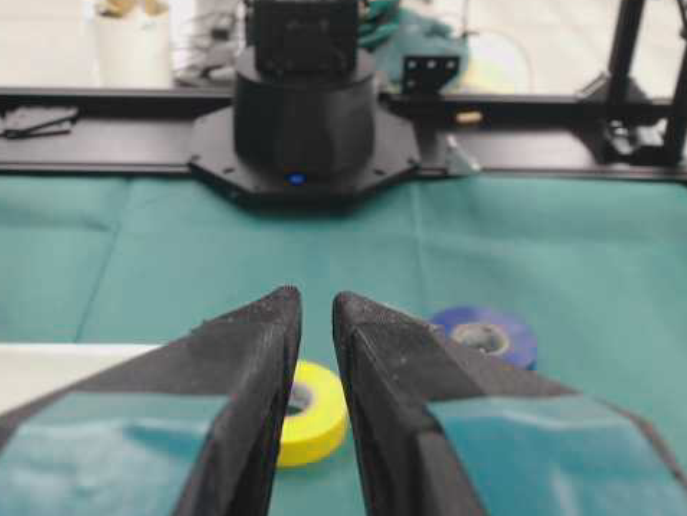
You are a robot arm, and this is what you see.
Who is nearer to the camera, the yellow roll at pixel (x=319, y=414) or the point at (x=578, y=453)?
Answer: the point at (x=578, y=453)
depth of the point at (x=104, y=0) relative to the point at (x=596, y=436), how much more
Answer: 2802 millimeters
What is the depth value of the point at (x=107, y=7)?
Answer: 2814 millimeters
